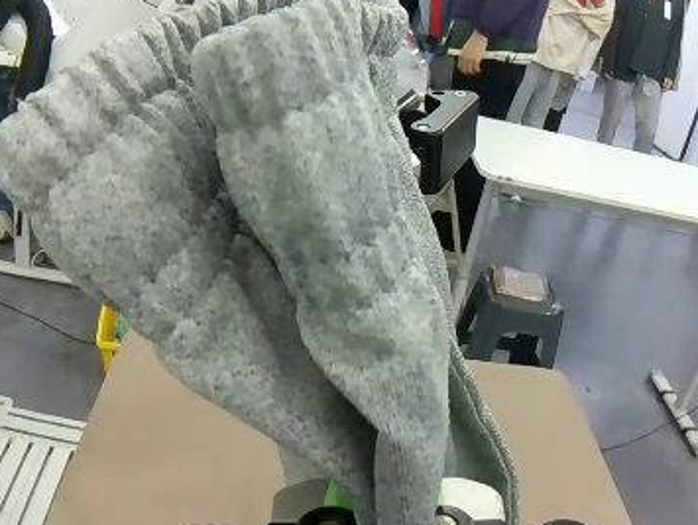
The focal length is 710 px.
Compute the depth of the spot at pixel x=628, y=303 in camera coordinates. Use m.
The camera is 3.15 metres from the spot at pixel x=628, y=303.

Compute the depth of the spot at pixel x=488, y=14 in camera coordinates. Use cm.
Approximately 238 centimetres.

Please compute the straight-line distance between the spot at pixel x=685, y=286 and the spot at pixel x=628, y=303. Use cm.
They're about 53 centimetres apart.

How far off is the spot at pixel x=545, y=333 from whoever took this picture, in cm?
Close to 213 centimetres.

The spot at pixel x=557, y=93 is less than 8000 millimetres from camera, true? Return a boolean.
true

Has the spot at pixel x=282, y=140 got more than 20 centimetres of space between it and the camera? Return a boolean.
false

